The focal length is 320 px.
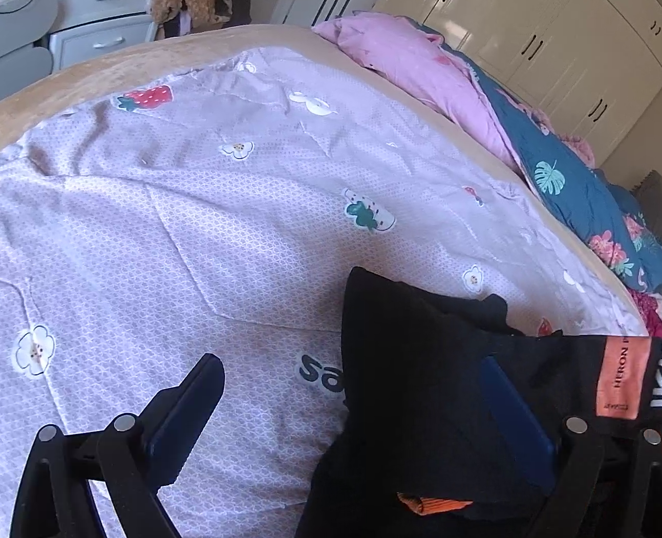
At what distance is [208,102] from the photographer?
1.051ft

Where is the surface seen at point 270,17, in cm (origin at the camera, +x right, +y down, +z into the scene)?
(-65.5, -253.6, 240.3)

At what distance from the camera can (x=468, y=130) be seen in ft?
2.93

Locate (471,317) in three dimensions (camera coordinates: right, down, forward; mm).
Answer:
(132, 46, 274)

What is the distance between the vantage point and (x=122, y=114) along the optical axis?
0.804 ft

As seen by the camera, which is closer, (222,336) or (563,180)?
(222,336)

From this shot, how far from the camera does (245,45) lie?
1.836 ft

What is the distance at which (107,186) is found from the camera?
0.636ft

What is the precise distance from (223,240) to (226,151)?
0.358 feet

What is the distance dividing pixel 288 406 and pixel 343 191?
20.1 cm

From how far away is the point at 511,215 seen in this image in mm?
540

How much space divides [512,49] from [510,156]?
1741 millimetres

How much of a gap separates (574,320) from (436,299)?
0.36 meters

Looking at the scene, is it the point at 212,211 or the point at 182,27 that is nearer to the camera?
the point at 212,211

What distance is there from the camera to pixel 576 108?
1.75 metres

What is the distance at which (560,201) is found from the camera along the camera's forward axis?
0.79m

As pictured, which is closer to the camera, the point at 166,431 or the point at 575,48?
the point at 166,431
